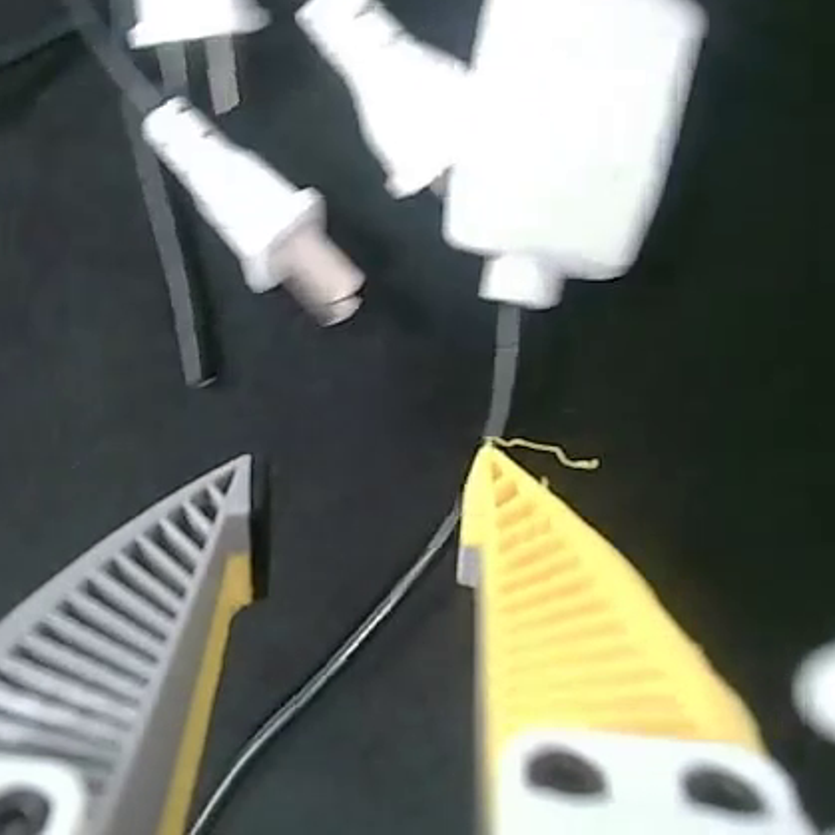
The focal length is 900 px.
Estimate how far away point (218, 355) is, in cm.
18.1
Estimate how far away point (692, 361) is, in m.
0.163
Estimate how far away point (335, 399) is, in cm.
17.5
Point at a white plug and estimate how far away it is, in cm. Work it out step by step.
Location: (403, 82)
Edges: (353, 98), (439, 52)
Size in the image = sqrt((439 - 353)^2 + (98 - 52)^2) = 98 px
Actual size ≈ 1.7 cm
Depth = focal length * actual size / size in the image = 900 * 1.7 / 98 = 15.6 cm
